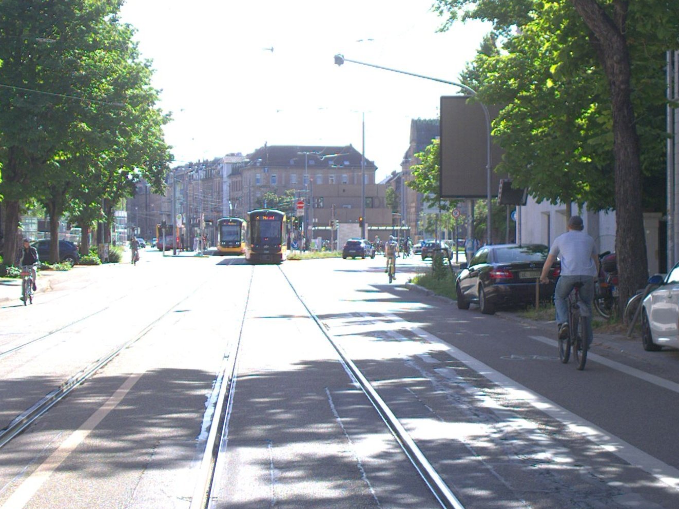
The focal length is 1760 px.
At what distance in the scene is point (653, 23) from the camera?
2869 centimetres

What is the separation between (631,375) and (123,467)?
9768 mm

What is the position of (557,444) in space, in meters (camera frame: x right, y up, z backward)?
(1.62, -1.40, -13.09)

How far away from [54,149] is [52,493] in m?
58.7

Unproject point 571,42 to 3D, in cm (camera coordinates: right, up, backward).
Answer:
(379, 345, -2887)

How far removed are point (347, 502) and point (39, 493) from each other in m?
1.84

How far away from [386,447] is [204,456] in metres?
1.43

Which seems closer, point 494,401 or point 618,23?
point 494,401

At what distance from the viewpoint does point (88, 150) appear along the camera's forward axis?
75.9 metres

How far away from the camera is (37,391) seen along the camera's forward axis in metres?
17.4

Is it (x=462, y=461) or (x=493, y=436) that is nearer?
(x=462, y=461)

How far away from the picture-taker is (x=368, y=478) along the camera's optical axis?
1123 centimetres

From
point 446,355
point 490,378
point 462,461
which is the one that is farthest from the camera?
point 446,355

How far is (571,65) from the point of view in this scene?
2985 centimetres

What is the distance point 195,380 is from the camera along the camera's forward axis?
61.4 ft

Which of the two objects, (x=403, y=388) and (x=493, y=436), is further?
(x=403, y=388)

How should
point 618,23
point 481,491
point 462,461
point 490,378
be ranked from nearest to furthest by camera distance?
point 481,491
point 462,461
point 490,378
point 618,23

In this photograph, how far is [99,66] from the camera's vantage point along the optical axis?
228 ft

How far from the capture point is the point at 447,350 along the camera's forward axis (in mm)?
24010

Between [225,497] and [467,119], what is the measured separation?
143ft

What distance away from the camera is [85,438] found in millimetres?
13267

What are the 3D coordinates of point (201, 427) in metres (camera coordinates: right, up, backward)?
(-1.12, -1.40, -14.30)

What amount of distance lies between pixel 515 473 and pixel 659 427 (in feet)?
11.2
